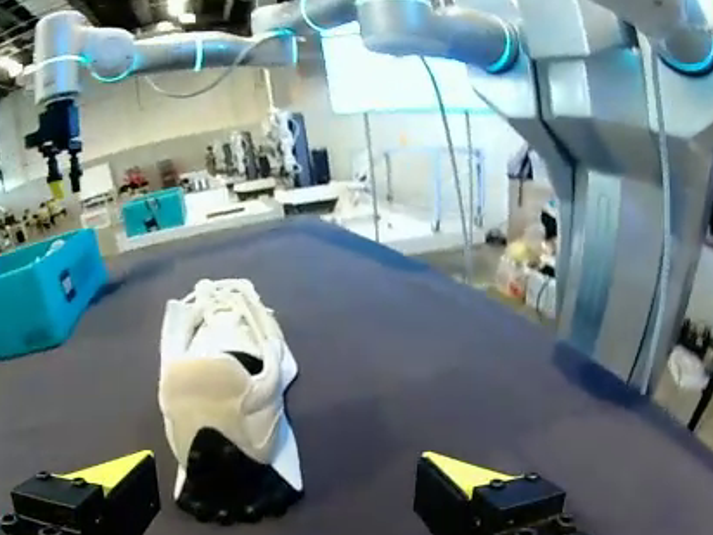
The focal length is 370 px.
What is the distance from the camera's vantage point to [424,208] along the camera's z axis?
3965 mm

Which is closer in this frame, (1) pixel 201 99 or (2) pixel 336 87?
(2) pixel 336 87

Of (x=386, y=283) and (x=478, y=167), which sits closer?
(x=386, y=283)

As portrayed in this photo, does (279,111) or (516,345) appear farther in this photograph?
(279,111)

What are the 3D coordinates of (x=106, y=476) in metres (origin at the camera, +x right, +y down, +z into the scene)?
(-0.063, 0.053, 0.066)

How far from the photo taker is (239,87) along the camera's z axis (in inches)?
231.92

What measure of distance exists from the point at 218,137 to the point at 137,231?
5.179m

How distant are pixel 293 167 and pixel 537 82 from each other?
12.188ft

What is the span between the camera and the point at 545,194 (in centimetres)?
267.0

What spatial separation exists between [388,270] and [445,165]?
310.8 centimetres

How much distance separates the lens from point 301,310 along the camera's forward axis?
510mm

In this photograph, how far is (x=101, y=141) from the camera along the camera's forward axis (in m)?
5.055

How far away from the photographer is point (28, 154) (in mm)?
4398

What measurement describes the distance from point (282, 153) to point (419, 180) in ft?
5.015

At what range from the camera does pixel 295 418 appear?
0.297 meters

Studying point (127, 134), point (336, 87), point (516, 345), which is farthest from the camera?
point (127, 134)

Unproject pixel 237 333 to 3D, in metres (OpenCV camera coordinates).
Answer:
(-0.093, 0.051, 0.274)

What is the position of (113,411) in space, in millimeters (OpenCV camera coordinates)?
(-246, 143, 292)

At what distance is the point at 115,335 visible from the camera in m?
0.451

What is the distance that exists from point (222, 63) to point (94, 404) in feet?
2.455

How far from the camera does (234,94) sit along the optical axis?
5892 mm

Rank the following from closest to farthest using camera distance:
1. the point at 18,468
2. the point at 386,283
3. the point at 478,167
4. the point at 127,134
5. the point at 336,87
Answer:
the point at 18,468 → the point at 386,283 → the point at 336,87 → the point at 478,167 → the point at 127,134

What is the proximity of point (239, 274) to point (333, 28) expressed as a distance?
54.2cm
